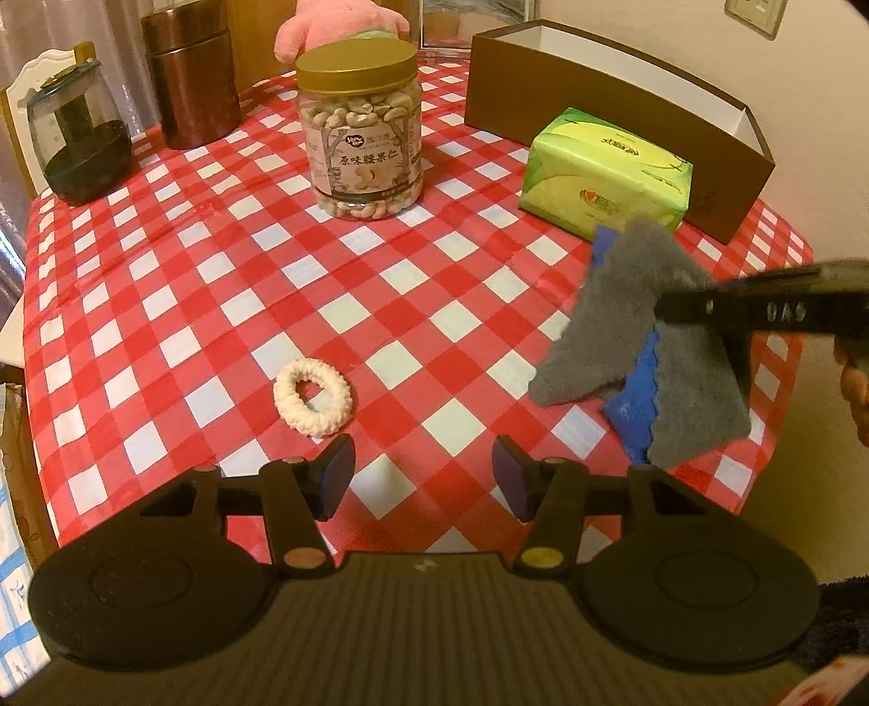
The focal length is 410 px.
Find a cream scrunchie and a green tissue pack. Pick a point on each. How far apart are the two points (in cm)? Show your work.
Cream scrunchie: pixel (309, 422), depth: about 21.4 cm
Green tissue pack: pixel (590, 175), depth: about 27.5 cm
Gap across the image: about 25.8 cm
Depth gap = 27.5 - 21.4 = 6.1 cm
Distance = sqrt(gap across the image^2 + depth gap^2) = sqrt(25.8^2 + 6.1^2) = 26.5 cm
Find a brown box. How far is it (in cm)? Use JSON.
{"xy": [535, 69], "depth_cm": 33.7}
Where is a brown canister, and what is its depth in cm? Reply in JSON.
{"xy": [188, 45], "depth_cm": 30.7}
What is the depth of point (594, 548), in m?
0.186
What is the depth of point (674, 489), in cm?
7.6
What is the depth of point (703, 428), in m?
0.185
